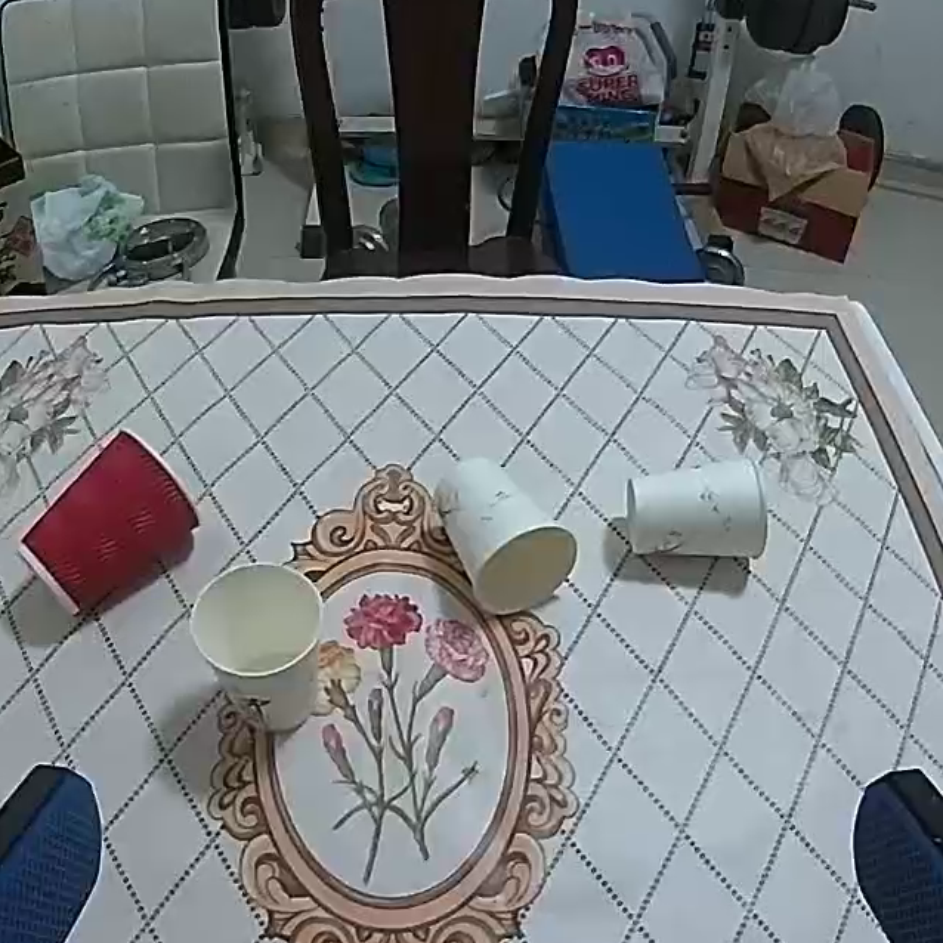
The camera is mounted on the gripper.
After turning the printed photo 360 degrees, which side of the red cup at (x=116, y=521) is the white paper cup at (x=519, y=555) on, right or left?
right
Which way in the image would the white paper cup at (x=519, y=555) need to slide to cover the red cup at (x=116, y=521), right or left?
left
